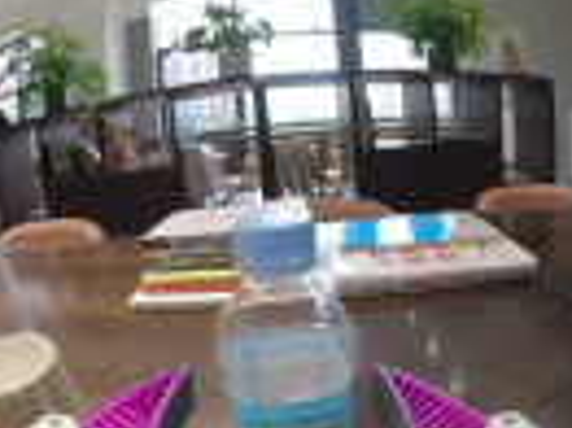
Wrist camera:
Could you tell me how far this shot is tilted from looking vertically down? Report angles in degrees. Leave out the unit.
77
